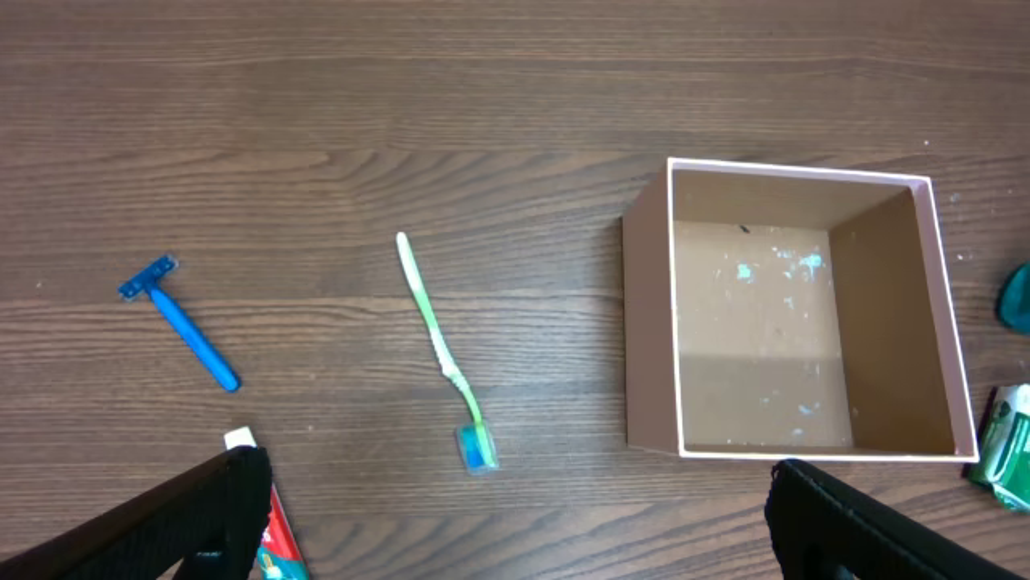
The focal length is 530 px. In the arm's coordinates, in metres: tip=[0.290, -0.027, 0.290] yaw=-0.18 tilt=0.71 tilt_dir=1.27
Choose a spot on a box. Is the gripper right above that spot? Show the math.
Box: at (795, 355)
Spot straight below the gripper: (472, 437)
Gap right in the image ≈ 0.258 m
Gap up in the image ≈ 0.064 m
Image right, in the arm's axes = (cos(yaw), sin(yaw)) = (cos(-0.18), sin(-0.18)) = (0.984, -0.179)
Image up, in the arm's axes = (-sin(yaw), cos(yaw)) = (0.179, 0.984)
Move = gap right × image right + gap up × image up = 0.258 × (0.984, -0.179) + 0.064 × (0.179, 0.984) = (0.265, 0.017) m
Target = tip + move = (0.290, -0.027) + (0.265, 0.017) = (0.555, -0.010) m
Distance to move = √(0.265² + 0.017²) = 0.266 m
Lined up (within 0.02 m)? 0.266 ≥ 0.02, so no
